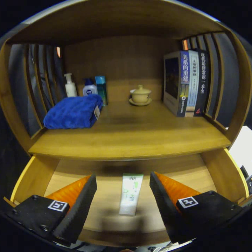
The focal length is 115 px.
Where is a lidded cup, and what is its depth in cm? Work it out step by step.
Position in the image: (140, 95)
Edge pixels: (129, 95), (150, 95)
Span in the image = 150 - 129 = 21 px
True span ≈ 8.1 cm
Distance from the camera = focal length · true span / span in the image = 115 · 8.1 / 21 = 44.4 cm
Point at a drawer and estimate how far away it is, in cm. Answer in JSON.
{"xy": [35, 176], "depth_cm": 23.1}
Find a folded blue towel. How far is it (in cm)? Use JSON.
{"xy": [73, 112], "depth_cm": 31.5}
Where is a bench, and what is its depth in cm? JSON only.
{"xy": [129, 140], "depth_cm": 26.9}
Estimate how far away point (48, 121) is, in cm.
31.5
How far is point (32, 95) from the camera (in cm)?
25.5
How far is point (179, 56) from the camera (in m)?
0.240
